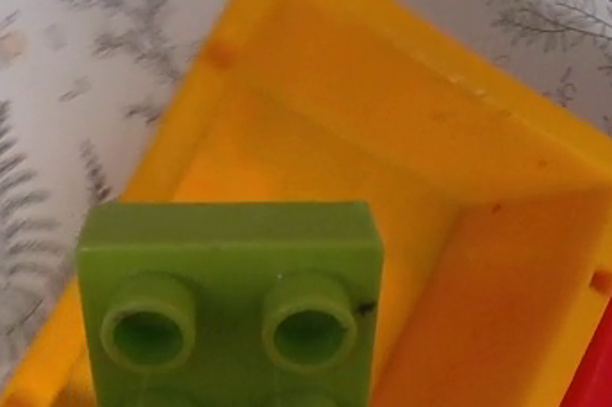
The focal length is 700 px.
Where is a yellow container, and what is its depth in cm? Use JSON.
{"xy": [323, 91], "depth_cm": 21.0}
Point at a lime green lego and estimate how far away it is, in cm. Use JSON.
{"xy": [232, 313], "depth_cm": 7.3}
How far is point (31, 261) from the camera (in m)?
0.222
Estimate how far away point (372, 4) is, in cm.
16.6
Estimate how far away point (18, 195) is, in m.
0.222
